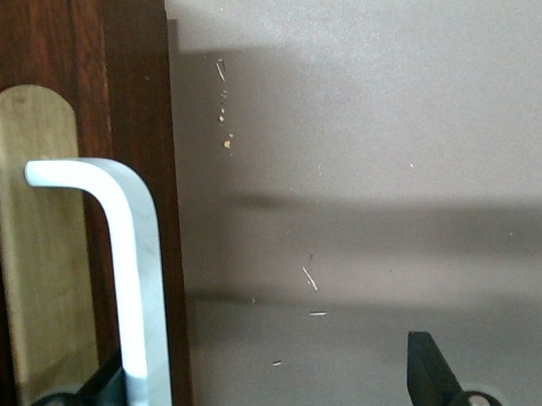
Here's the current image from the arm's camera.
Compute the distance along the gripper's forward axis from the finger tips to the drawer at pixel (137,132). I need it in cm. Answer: Approx. 7.4 cm.
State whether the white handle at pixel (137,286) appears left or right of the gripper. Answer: Pretty sure it's left.
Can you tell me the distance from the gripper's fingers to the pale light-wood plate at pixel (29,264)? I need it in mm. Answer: 91 mm from the fingertips.
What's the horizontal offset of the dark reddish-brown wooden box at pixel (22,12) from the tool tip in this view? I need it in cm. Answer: Estimate: 8.0 cm to the left.
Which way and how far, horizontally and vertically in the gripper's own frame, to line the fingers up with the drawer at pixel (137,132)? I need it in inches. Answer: The gripper should go 3.3 in to the left and 3.2 in up.
